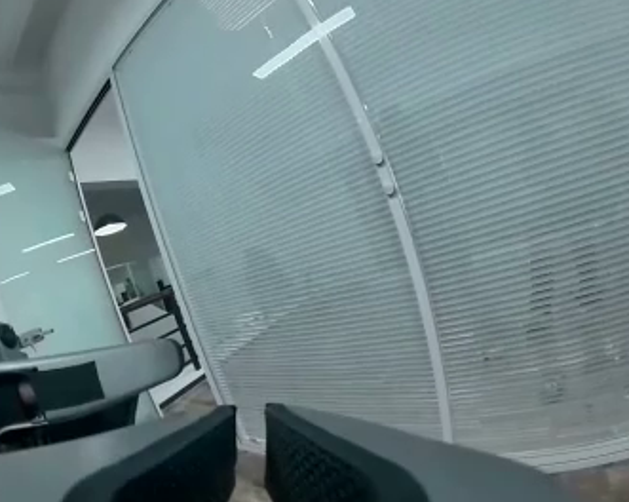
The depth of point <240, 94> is 1025 millimetres.
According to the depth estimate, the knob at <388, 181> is 874 millimetres from the camera.
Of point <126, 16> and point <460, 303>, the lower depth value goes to point <460, 303>.
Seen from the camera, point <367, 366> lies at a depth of 1041 millimetres.
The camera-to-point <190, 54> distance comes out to 1063 millimetres.
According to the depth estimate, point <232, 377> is 1346 millimetres from the camera.
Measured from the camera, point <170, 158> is 1218 millimetres away.
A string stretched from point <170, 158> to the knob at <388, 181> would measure 989 millimetres.
